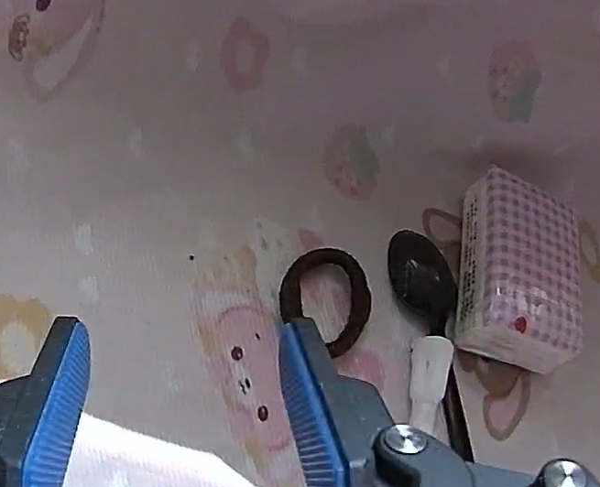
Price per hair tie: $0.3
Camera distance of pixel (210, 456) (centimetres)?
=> Close to 16.7cm.
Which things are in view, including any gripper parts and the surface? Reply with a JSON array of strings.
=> ["dark ring-shaped band", "black spoon", "small white object", "checkered packet", "blue and grey gripper fingers", "pink patterned cloth"]
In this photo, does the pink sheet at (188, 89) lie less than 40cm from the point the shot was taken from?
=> Yes.
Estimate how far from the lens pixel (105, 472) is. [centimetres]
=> Roughly 15.3cm from the viewpoint.
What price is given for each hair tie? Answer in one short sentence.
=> Each hair tie costs $0.3.
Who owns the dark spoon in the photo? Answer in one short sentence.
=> I can't tell who owns it from the photo.
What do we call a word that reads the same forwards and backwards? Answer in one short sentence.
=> It is called a palindrome.
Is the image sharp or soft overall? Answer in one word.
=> Soft
